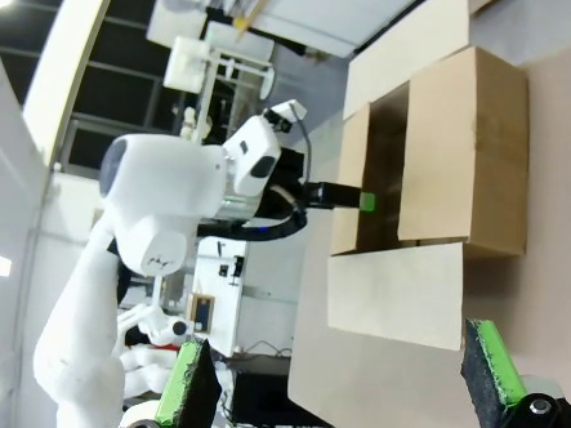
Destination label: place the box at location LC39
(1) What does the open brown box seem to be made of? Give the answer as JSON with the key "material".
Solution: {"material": "cardboard"}
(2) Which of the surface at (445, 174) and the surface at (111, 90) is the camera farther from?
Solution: The surface at (111, 90) is farther.
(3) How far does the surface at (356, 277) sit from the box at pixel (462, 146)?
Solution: Around 272 mm, point to point.
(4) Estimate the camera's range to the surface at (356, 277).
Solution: It's roughly 704 mm from the lens.
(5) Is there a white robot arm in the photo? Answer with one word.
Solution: Yes
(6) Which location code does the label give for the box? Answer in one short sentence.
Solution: The label gives location LC39 for the box.
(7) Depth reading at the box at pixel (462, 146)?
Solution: Close to 524 mm.
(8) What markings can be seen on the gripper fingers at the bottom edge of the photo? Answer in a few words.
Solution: Bright green strips on black
